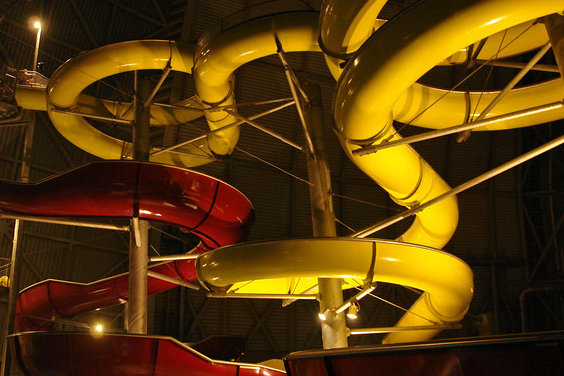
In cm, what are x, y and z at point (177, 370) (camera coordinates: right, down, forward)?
(-157, 271, 898)

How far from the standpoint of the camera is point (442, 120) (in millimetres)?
9497

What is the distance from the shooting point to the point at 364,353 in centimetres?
333

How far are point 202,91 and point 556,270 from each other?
17.0m

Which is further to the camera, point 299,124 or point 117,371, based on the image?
point 299,124

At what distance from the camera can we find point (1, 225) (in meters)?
18.5

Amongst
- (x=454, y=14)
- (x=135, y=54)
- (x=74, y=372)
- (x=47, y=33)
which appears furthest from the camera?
(x=47, y=33)

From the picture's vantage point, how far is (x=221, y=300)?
21.4 metres

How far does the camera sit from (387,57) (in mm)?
5975

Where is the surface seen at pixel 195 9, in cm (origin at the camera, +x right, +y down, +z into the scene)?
(-289, -594, 1940)

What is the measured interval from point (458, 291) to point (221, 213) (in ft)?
12.9

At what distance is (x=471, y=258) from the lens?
75.4 feet

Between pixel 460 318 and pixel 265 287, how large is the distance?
11.8 ft

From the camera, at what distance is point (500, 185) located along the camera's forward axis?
2332 cm

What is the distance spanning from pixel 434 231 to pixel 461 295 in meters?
2.23

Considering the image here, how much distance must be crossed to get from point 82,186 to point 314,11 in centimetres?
464

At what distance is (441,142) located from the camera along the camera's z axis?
22.5 m

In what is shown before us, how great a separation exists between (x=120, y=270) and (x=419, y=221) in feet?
43.1

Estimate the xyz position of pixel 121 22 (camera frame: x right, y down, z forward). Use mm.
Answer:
(-5760, -5923, 20698)

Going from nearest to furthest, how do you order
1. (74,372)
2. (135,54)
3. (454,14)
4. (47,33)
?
(454,14), (74,372), (135,54), (47,33)

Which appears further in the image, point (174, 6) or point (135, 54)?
point (174, 6)

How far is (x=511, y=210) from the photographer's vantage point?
23460mm

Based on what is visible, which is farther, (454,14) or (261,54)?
(261,54)
